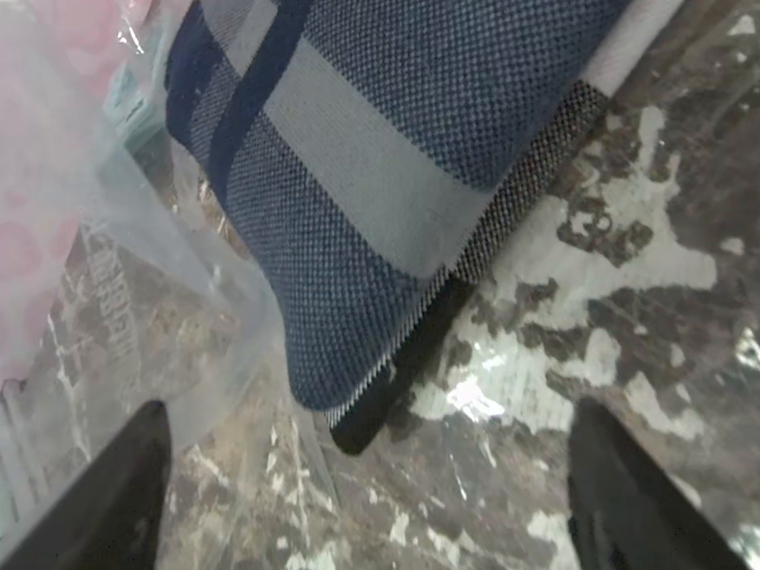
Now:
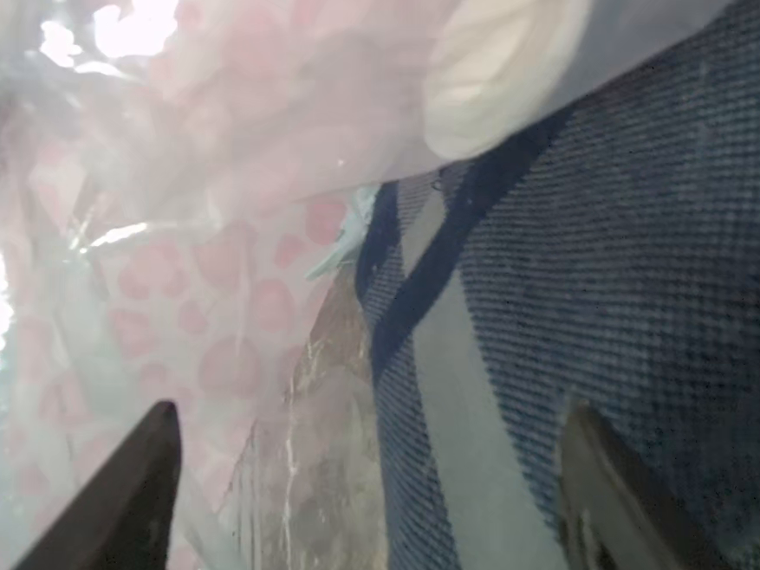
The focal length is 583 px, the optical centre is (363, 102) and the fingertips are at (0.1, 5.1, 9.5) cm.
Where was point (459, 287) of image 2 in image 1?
[309, 46]
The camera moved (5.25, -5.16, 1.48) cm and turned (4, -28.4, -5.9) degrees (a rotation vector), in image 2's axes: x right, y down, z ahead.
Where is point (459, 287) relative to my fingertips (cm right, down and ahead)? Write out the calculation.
Same point in image 1: (309, 46)
Lens distortion: small, but non-square pixels can throw off triangulation
Depth by eye ≈ 17.3 cm
Right of the camera ≈ 2.9 cm
Down from the camera ≈ 5.1 cm
From the fingertips = (right, down, depth) − fingertips = (2.9, 5.1, 17.3) − (0.1, 5.1, 9.5) = (2.8, 0.0, 7.8) cm
Between the fingers? no
